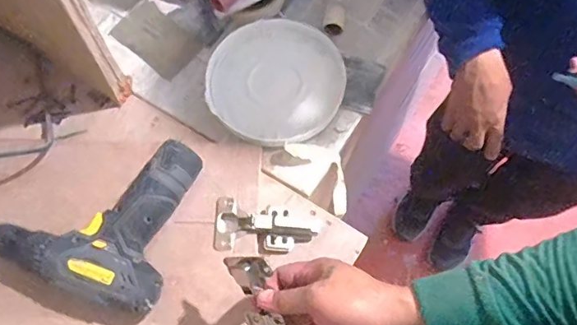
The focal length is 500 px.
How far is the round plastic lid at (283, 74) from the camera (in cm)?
62.9
